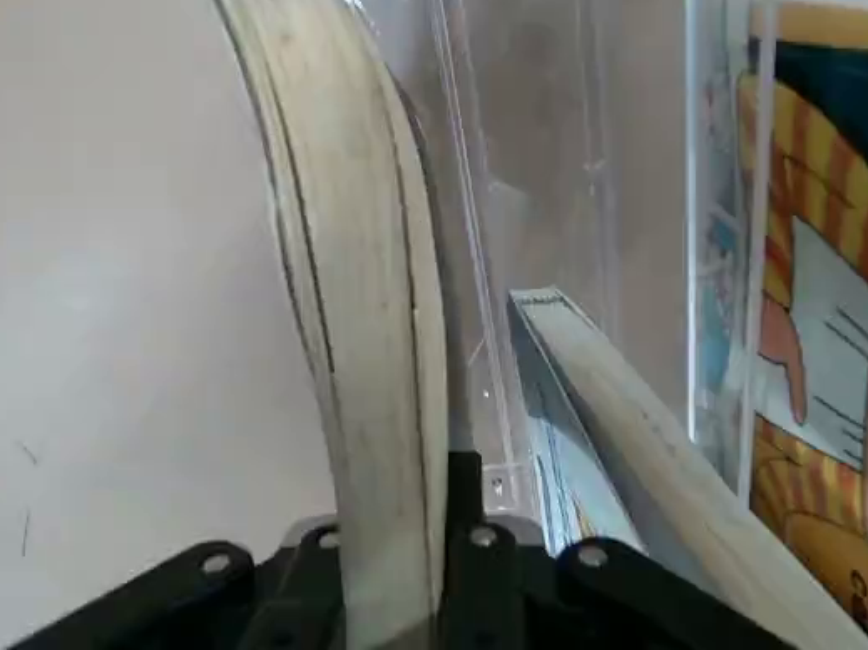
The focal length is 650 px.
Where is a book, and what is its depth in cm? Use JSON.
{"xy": [326, 266], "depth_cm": 8.7}
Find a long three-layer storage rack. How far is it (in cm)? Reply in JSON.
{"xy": [596, 64], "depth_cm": 29.9}
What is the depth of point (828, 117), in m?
0.10
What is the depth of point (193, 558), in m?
0.10
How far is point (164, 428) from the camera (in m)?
0.40
